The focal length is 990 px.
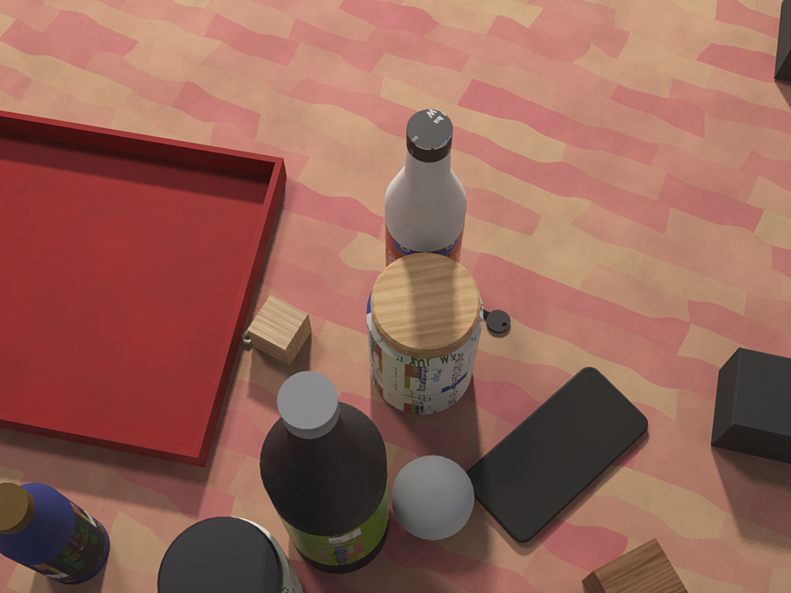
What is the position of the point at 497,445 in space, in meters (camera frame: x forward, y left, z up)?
(0.777, -0.080, -0.118)

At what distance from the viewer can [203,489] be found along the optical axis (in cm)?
77.0

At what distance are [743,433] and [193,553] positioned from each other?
411mm

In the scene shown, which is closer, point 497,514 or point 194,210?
point 497,514

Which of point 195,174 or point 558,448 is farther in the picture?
point 195,174

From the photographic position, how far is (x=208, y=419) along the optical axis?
76.3cm

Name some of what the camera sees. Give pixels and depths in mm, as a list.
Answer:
- bottle [426,194]: 677 mm
- key [497,320]: 825 mm

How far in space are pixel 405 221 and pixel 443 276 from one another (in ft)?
0.157

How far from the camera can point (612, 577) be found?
2.279 ft

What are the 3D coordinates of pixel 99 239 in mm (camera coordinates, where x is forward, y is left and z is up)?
(857, 257, 49)

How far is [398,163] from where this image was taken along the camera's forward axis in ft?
2.928

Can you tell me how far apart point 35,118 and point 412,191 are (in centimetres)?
39.5

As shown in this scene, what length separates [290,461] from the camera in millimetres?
545

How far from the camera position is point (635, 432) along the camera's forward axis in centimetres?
78.0

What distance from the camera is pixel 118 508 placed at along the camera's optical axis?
0.764 meters

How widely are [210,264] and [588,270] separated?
32.5cm

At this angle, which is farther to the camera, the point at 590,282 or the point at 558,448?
the point at 590,282

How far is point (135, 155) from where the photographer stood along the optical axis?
0.892 m
